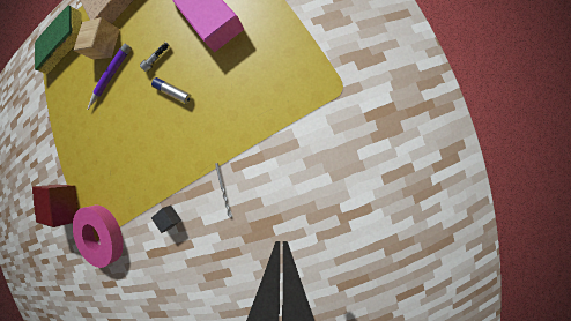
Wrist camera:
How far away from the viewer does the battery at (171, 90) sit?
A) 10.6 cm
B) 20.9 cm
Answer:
B
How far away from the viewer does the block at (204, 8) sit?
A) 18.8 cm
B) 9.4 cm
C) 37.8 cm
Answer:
A
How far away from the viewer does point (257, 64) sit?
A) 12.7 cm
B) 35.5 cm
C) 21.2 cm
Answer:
C
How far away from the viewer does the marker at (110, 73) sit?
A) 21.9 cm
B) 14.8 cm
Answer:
A
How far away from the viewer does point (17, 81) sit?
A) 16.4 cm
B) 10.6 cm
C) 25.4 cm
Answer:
C
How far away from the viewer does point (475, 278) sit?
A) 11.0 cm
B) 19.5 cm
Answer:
B
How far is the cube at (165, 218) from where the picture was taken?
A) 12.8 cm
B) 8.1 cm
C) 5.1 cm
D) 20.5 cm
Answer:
D
